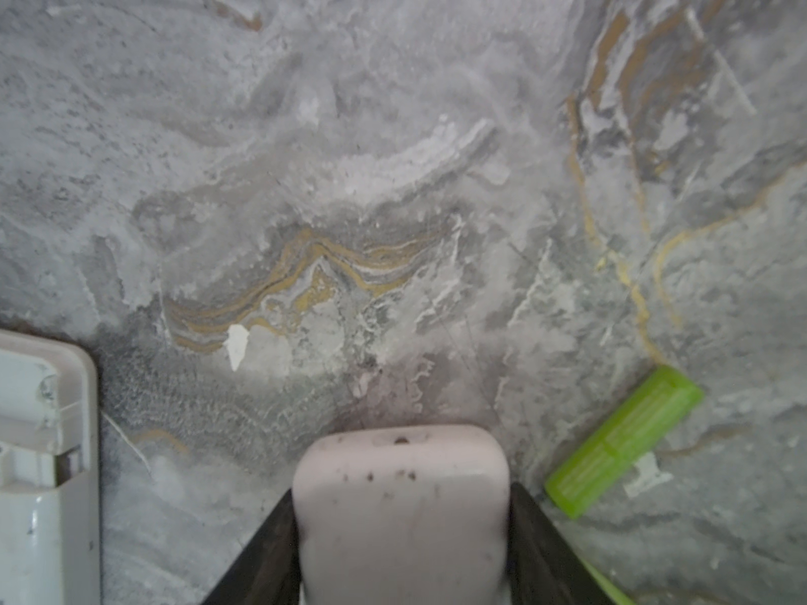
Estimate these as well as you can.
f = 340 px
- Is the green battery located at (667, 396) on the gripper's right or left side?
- right
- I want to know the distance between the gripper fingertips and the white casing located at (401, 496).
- 2 cm
